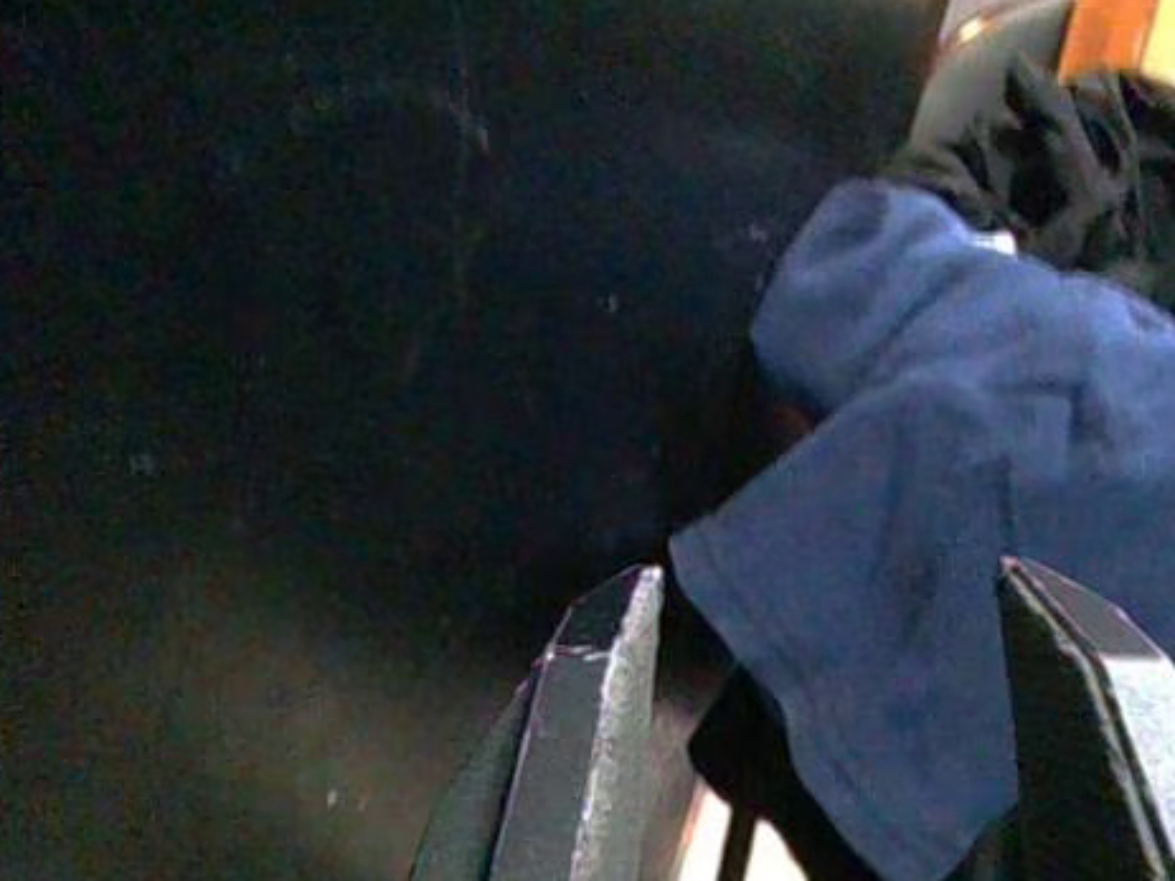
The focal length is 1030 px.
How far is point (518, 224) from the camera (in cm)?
18.7
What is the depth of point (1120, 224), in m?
0.470
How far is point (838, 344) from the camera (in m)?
0.321
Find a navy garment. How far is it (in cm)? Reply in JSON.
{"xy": [1011, 404], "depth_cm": 28.0}
